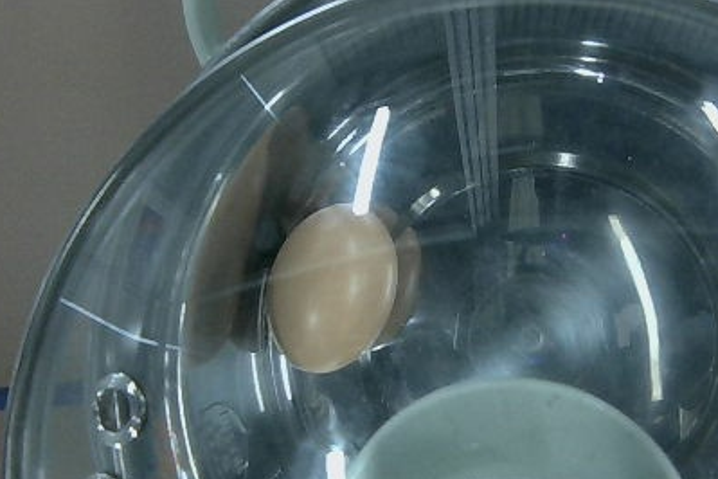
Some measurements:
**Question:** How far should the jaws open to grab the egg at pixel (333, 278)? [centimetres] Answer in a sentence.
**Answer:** For the egg at pixel (333, 278), the width is 4.2 cm.

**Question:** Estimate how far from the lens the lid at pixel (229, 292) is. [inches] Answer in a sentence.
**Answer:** The camera is separated from the lid at pixel (229, 292) by 9.9 in.

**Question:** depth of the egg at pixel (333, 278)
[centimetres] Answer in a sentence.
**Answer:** The egg at pixel (333, 278) is at a depth of 27.1 cm.

